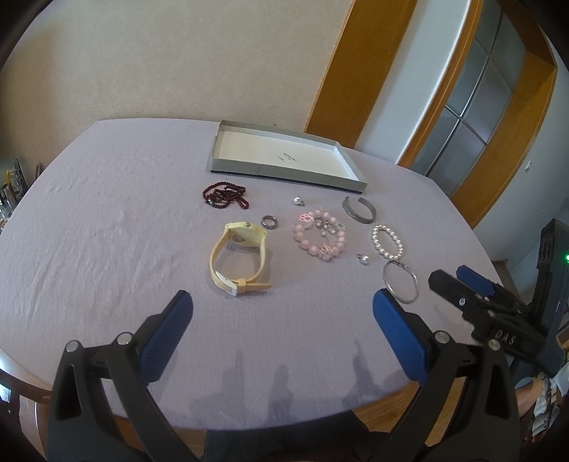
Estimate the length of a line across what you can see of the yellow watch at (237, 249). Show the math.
Actual size: about 7.5 cm
Endpoints: (235, 222), (242, 293)
Size in the image = sqrt((242 - 235)^2 + (293 - 222)^2) = 71 px
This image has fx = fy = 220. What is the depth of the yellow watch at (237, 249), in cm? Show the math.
Depth = focal length * actual size / size in the image = 220 * 7.5 / 71 = 23.2 cm
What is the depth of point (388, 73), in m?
0.43
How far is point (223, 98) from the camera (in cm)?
46.7
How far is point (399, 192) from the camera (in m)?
0.50
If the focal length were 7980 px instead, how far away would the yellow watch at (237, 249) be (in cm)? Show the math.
Depth = focal length * actual size / size in the image = 7980 * 7.5 / 71 = 843.0 cm
